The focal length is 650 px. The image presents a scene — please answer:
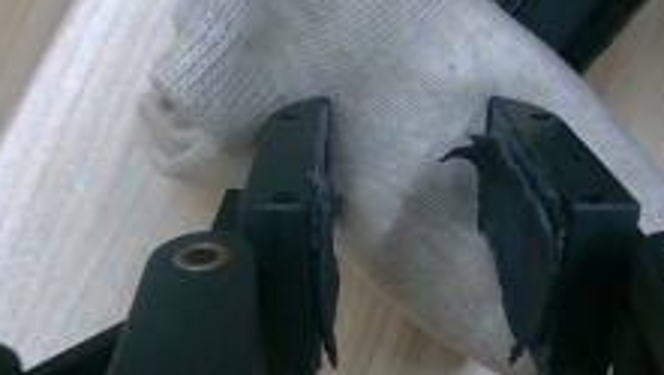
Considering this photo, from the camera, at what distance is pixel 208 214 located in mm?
138

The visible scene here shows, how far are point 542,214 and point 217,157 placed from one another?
52mm

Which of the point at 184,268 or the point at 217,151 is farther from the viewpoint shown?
the point at 217,151

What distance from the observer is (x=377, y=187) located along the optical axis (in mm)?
92

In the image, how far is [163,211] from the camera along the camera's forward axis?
5.46 inches

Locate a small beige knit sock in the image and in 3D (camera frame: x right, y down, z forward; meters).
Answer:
(386,91), at (0.008, -0.013, 0.090)

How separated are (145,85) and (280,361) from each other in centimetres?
8.9

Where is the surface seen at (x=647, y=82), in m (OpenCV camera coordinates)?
(0.073, -0.024, 0.146)

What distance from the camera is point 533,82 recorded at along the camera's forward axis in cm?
8.9

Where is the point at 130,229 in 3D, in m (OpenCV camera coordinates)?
(-0.042, 0.009, 0.138)

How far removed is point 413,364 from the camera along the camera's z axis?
0.133 metres

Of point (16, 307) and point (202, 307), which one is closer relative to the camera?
point (202, 307)

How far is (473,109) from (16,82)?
0.105 m

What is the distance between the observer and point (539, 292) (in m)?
0.072

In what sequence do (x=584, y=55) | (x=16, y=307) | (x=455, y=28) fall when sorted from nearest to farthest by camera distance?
(x=455, y=28), (x=584, y=55), (x=16, y=307)

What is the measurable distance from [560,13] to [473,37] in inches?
1.19

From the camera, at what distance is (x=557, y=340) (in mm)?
72

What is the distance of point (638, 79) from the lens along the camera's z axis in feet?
0.479
